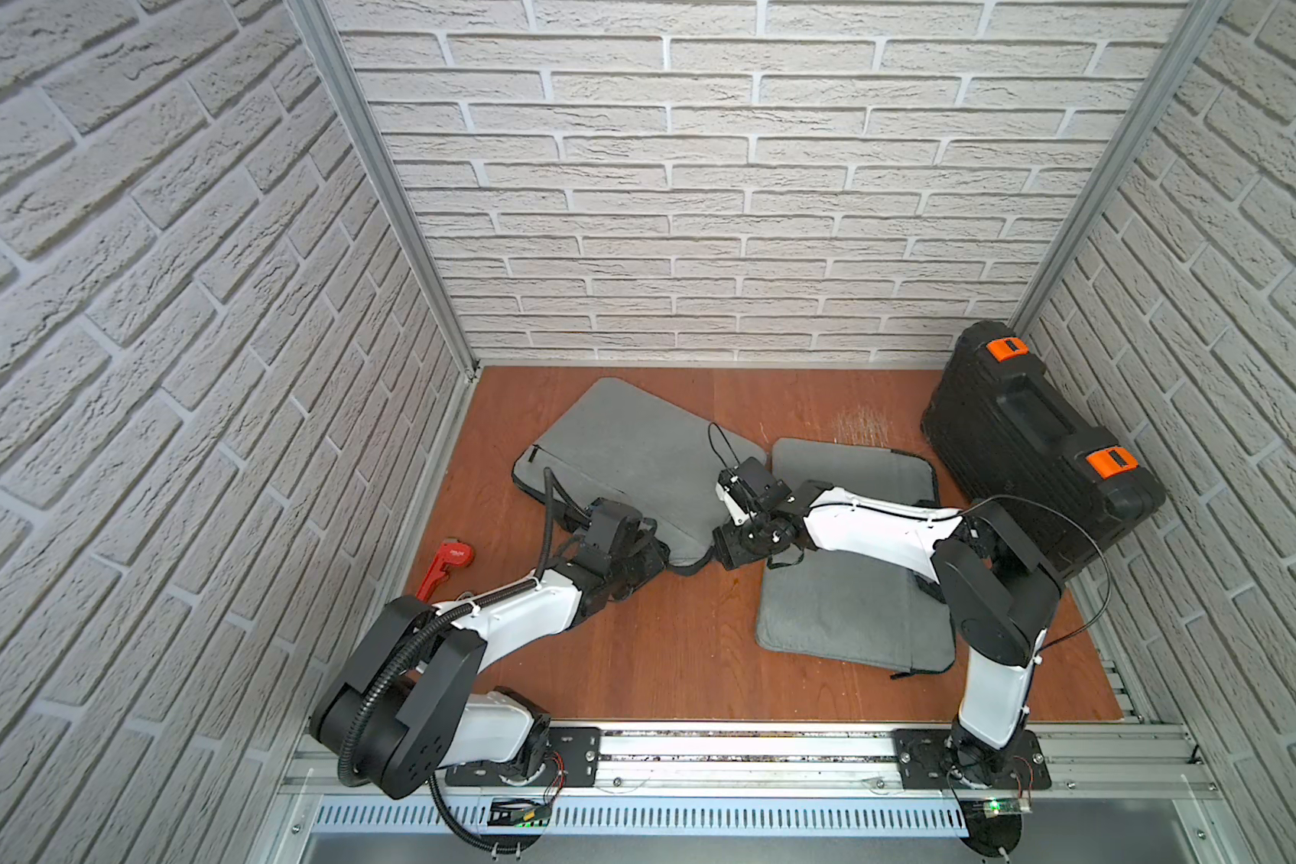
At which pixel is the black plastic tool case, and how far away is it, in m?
(1001, 430), 0.877 m
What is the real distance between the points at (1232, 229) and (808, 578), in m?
0.73
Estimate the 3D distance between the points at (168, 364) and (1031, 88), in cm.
115.6
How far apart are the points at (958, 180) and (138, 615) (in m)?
1.22
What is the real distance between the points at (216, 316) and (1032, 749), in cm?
115.3
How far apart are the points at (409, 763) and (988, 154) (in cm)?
109.6
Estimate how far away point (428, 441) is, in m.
1.12
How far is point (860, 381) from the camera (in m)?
1.22
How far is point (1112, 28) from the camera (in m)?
0.77
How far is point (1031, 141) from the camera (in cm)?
89.0
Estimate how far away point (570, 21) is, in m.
0.77
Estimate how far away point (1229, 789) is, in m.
0.72
